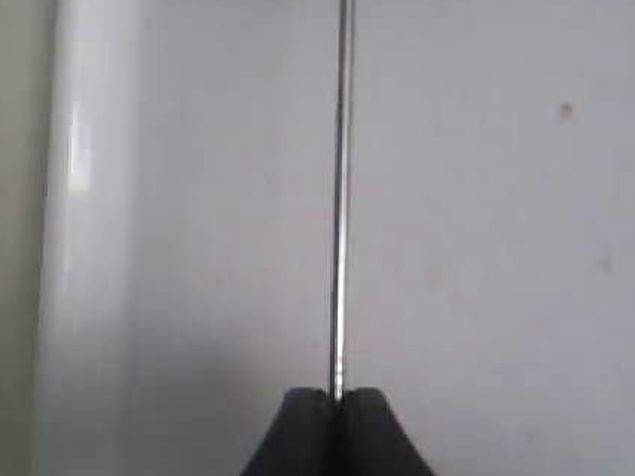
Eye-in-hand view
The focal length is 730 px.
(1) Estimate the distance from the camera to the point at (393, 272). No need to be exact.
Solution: Depth: 6 in.
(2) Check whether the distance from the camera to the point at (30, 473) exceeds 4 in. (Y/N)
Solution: Y
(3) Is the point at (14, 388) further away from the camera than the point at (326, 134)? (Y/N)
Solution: Y
